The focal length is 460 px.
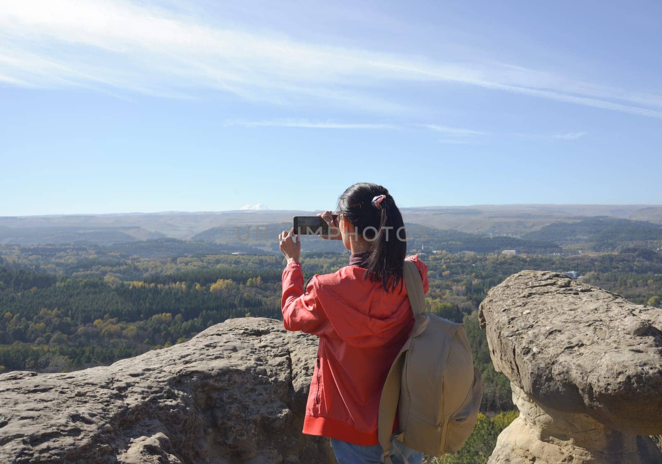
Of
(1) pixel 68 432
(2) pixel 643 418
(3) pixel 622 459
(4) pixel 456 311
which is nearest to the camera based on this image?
(1) pixel 68 432

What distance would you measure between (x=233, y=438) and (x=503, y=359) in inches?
141

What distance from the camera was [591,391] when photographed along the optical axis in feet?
14.9

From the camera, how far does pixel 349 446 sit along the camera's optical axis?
10.3ft

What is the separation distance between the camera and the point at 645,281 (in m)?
77.6

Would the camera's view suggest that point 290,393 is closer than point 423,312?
No

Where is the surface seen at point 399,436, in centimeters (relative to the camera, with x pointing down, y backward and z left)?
(135, -304, -45)

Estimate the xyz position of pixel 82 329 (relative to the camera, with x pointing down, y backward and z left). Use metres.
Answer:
(10.51, -49.97, 26.87)

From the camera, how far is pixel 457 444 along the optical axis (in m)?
3.02

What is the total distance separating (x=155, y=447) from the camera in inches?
130

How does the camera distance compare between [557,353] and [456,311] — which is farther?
[456,311]

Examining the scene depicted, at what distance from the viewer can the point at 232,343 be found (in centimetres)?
540

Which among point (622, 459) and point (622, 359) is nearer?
point (622, 359)

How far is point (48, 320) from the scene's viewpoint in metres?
52.5

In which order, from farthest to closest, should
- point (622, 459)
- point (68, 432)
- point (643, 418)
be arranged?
point (622, 459) → point (643, 418) → point (68, 432)

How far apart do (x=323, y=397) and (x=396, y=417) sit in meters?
0.51

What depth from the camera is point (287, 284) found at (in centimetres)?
338

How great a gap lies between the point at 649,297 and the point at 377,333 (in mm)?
67675

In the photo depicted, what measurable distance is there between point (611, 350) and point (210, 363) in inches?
156

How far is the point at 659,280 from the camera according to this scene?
77.5 m

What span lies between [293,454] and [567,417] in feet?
10.8

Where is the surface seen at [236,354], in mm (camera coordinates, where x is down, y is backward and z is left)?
(1360, -5113, 1046)

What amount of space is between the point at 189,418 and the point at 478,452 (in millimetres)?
15365
